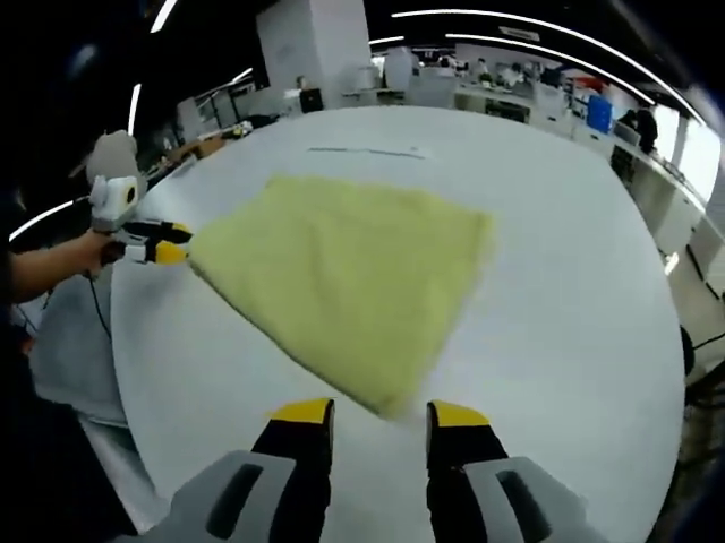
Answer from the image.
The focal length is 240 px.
Which one is deeper in the image, the point at column 398, row 296 or the point at column 556, row 166?
the point at column 556, row 166
What distance is the point at column 562, row 322 from the camera at?
14.7cm
Estimate, in the real 3D scene, the distance from the point at column 349, row 413 to the point at column 556, row 166.
54.3cm
